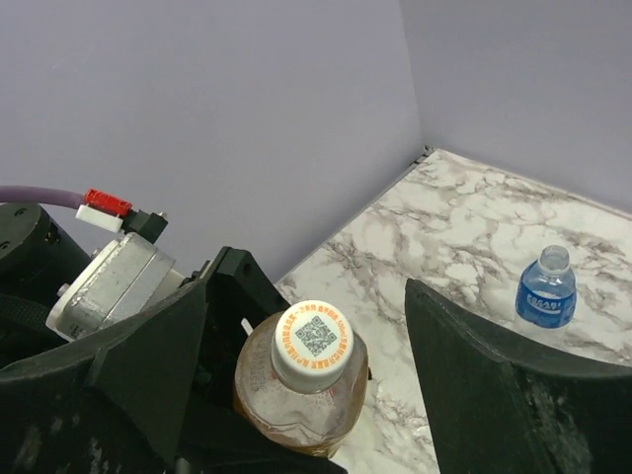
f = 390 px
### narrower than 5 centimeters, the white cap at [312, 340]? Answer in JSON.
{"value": true}

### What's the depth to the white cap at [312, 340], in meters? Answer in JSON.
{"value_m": 0.138}

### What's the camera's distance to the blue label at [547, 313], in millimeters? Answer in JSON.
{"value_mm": 454}

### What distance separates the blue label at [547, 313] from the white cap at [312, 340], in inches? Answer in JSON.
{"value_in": 16.6}

